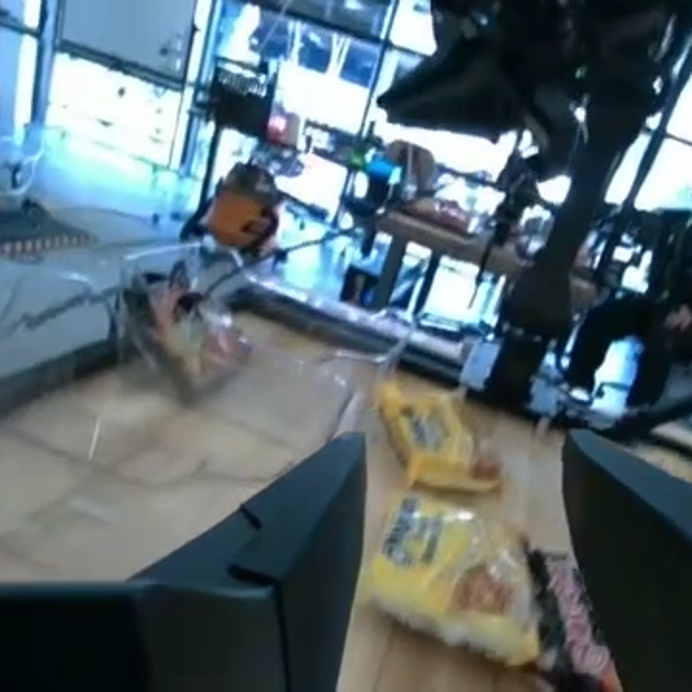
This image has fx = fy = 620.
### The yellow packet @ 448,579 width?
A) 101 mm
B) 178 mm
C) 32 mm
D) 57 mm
A)

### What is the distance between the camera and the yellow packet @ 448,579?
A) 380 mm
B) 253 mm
A)

